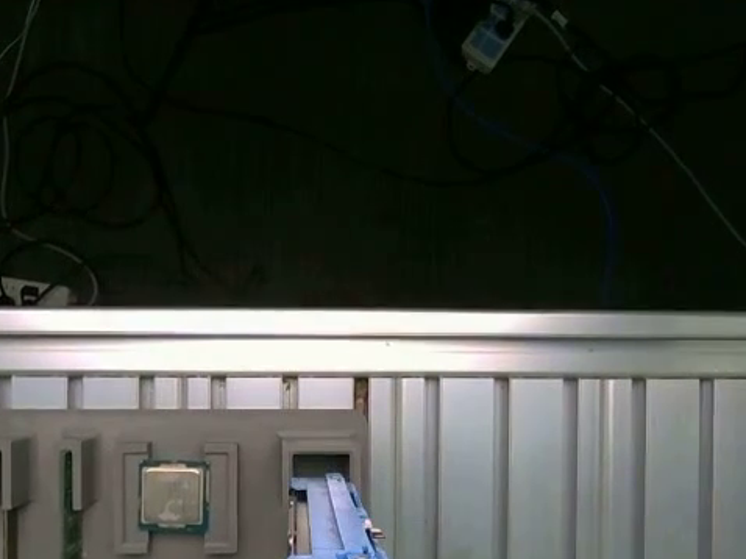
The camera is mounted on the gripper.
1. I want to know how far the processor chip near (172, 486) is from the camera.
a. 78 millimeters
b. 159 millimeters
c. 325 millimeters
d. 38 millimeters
c
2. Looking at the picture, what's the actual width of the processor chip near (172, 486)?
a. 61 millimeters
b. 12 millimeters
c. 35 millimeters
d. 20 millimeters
c
